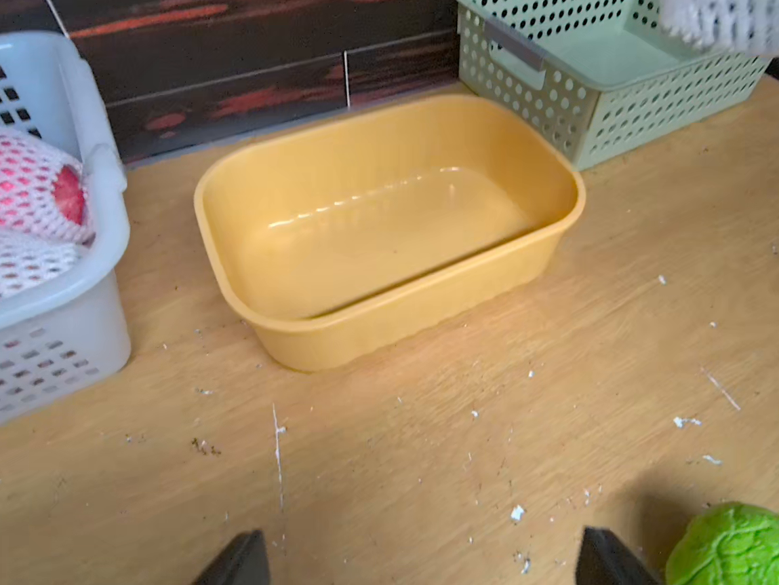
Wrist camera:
Tell me: right or left, which direction moves the gripper away from the yellow tub at pixel (386, 216)? Return JSON.

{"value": "right"}

To reach the yellow tub at pixel (386, 216), does the white basket at pixel (2, 368) need to go left or right, judging by the image? Return JSON.

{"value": "right"}

Which way in the image, up or down, should the robot move the yellow tub at pixel (386, 216) to put it at the white basket at pixel (2, 368)? Return JSON.

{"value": "down"}

